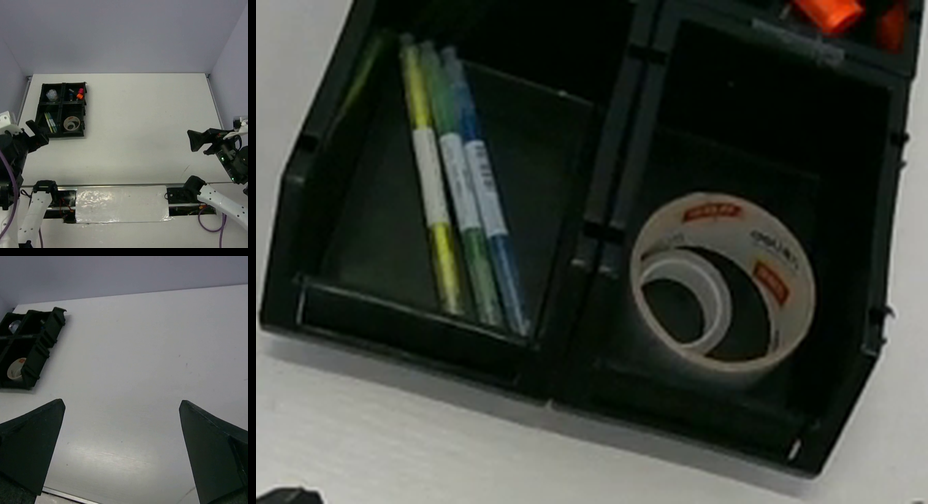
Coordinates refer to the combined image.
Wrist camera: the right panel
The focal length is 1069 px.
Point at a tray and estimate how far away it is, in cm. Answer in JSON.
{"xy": [433, 331], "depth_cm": 42.7}
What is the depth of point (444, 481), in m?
0.45
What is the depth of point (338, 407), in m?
0.45
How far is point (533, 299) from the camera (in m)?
0.48
